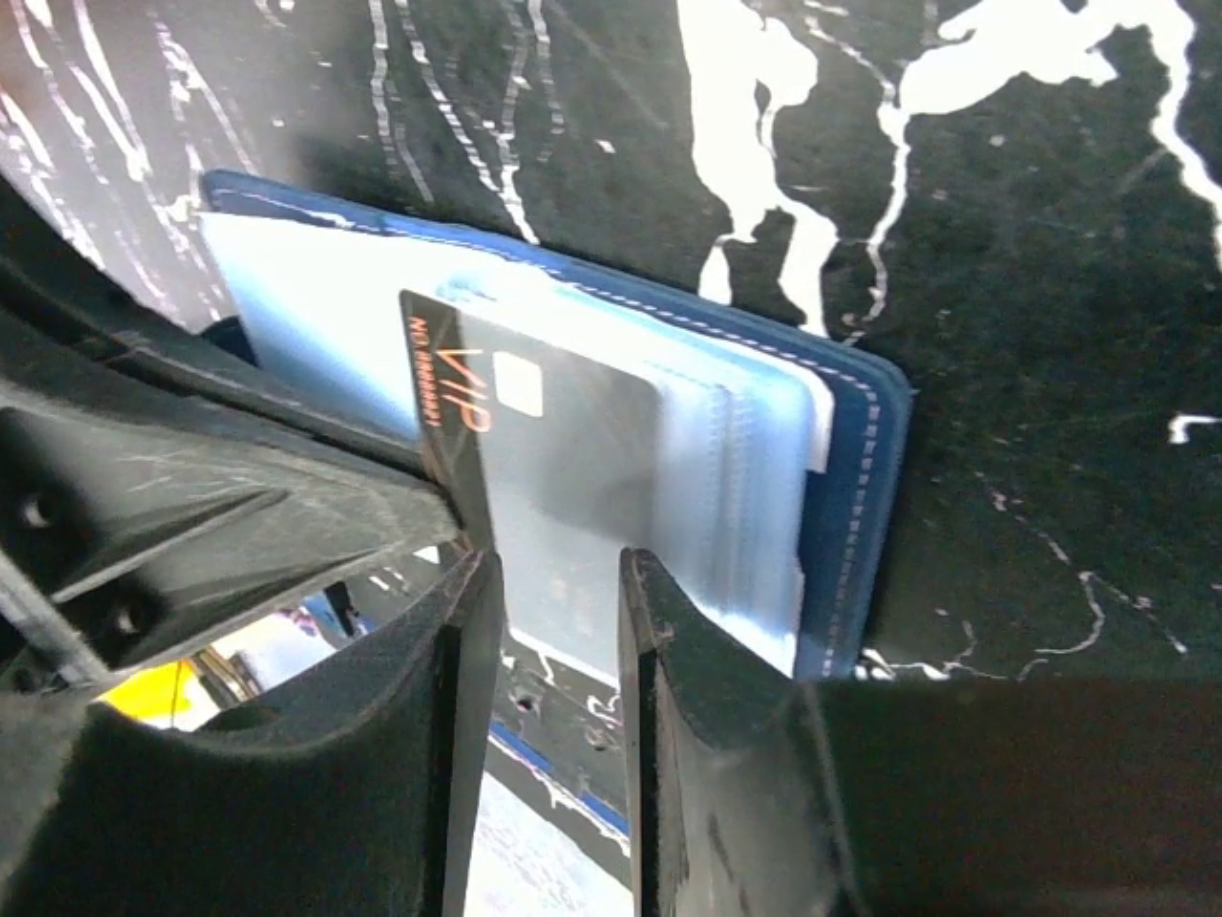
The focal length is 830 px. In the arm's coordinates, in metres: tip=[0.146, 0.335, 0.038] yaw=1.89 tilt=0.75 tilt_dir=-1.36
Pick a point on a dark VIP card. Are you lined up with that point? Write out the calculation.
Dark VIP card: at (537, 415)
Where the gripper would land if it went straight down: (594, 529)
Error right in the image ≈ -0.013 m
Error up in the image ≈ 0.021 m
Image right, in the arm's axes = (cos(yaw), sin(yaw)) = (cos(1.89), sin(1.89)) = (-0.314, 0.949)
Image up, in the arm's axes = (-sin(yaw), cos(yaw)) = (-0.949, -0.314)
Move = error right × image right + error up × image up = -0.013 × (-0.314, 0.949) + 0.021 × (-0.949, -0.314) = (-0.016, -0.019) m
New position = tip + move = (0.146, 0.335) + (-0.016, -0.019) = (0.130, 0.316) m
Length of the move = √((-0.016)² + (-0.019)²) = 0.025 m
Lined up (within 0.02 m)? 0.025 ≥ 0.02, so no
